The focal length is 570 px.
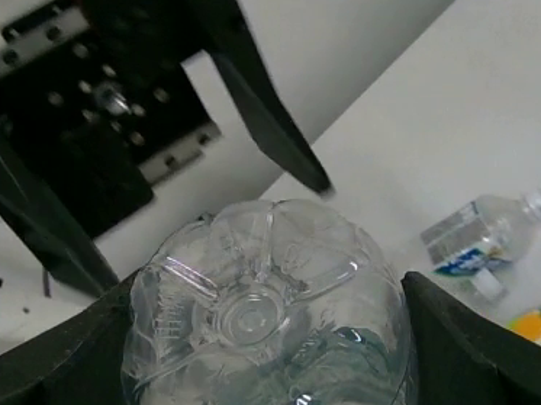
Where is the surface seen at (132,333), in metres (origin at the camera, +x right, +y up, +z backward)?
(-0.028, -0.027, -0.119)

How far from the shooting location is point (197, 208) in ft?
3.31

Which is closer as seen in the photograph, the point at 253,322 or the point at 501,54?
the point at 253,322

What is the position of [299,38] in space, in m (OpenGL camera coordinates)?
(0.046, 0.257, -0.890)

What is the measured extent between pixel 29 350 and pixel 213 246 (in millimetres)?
49

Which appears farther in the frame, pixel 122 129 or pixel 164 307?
pixel 122 129

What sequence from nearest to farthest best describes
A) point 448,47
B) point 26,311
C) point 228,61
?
1. point 228,61
2. point 26,311
3. point 448,47

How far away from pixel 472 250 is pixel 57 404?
53.5 cm

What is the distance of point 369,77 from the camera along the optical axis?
3.183 ft

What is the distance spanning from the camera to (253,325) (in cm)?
11.9

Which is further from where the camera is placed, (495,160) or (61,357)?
(495,160)

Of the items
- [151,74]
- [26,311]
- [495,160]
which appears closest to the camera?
[151,74]

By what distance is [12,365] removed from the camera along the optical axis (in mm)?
87

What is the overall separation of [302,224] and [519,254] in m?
0.52

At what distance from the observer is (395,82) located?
832 millimetres

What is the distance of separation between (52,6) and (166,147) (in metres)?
0.08

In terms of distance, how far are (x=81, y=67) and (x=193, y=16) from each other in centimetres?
5.6

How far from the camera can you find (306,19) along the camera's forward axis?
0.88 metres

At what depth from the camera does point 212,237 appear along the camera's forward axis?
0.14 metres

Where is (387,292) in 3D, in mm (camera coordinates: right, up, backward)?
(26, -20, -127)

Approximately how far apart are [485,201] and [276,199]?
0.37 m

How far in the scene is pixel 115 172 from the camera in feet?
0.89

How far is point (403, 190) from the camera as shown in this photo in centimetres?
73.0
